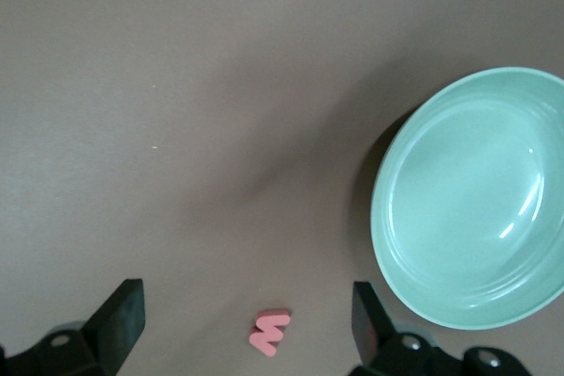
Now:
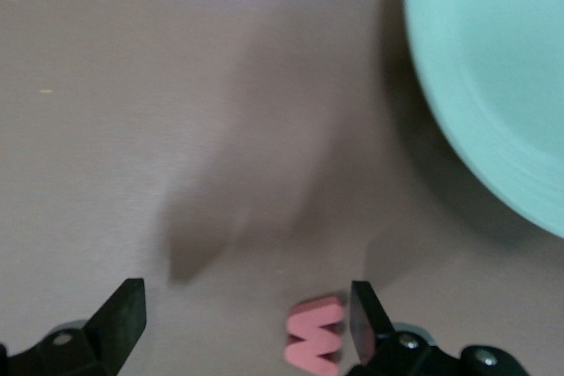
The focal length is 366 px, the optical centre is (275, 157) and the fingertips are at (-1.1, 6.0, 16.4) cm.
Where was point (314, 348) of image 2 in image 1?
[267, 337]
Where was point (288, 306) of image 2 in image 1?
[256, 311]
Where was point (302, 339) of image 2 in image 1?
[262, 331]
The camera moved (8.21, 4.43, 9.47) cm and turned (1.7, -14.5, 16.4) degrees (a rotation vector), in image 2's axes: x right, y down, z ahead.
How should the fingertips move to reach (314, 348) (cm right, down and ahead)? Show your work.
In image 1: (267, 337)
Lens distortion: small
Corrected for the turn = (267, 337) rotated by (-1.7, 14.5, -16.4) degrees = (417, 340)
Shift in x = 417 - 314 = 103 px
Pixels from centre = 417 - 275 = 142 px
Depth = (focal length * move right - pixels from centre * move ahead) / shift = (366 * 8.21 - 142 * 9.47) / 103 = (3004.86 - 1344.74) / 103 = 1660.12 / 103 = 16.1 cm
Right of the camera = (x - centre x) * depth / focal length = (314 - 275) * 16.1 / 366 = 1.7 cm
Down from the camera = (y - centre y) * depth / focal length = (348 - 157) * 16.1 / 366 = 8.4 cm
From the fingertips = (right, down, depth) - fingertips = (1.7, 8.4, 16.1) - (-1.1, 6.0, 16.4) = (2.8, 2.4, -0.3) cm
Between the fingers? no
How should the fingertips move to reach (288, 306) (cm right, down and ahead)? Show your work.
In image 1: (256, 311)
Lens distortion: small
Corrected for the turn = (256, 311) rotated by (-1.7, 14.5, -16.4) degrees = (397, 315)
Shift in x = 397 - 288 = 109 px
Pixels from centre = 397 - 275 = 122 px
Depth = (focal length * move right - pixels from centre * move ahead) / shift = (366 * 8.21 - 122 * 9.47) / 109 = (3004.86 - 1155.34) / 109 = 1849.52 / 109 = 17.0 cm
Right of the camera = (x - centre x) * depth / focal length = (288 - 275) * 17.0 / 366 = 0.6 cm
Down from the camera = (y - centre y) * depth / focal length = (306 - 157) * 17.0 / 366 = 6.9 cm
From the fingertips = (right, down, depth) - fingertips = (0.6, 6.9, 17.0) - (-1.1, 6.0, 16.4) = (1.7, 0.9, 0.6) cm
Between the fingers? maybe
